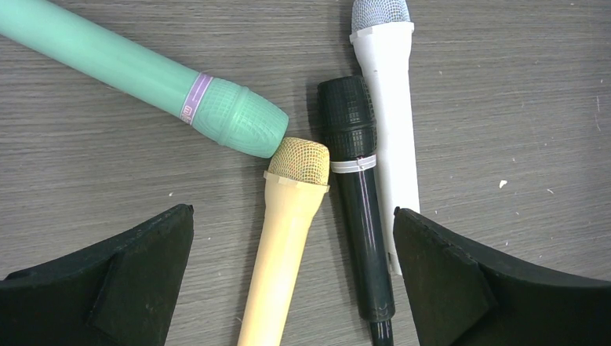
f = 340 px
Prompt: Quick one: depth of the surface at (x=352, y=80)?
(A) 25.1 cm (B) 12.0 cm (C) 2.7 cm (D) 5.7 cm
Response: (A) 25.1 cm

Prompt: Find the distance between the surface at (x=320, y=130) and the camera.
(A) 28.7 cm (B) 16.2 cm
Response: (A) 28.7 cm

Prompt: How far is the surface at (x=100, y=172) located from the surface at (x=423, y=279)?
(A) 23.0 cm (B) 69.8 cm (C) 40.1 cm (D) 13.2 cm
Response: (A) 23.0 cm

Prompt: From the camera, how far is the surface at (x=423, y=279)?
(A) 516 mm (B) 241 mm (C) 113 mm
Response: (C) 113 mm

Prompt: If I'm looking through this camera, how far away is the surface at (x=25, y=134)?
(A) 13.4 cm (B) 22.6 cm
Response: (B) 22.6 cm

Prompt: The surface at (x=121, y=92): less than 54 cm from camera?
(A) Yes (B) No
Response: (A) Yes

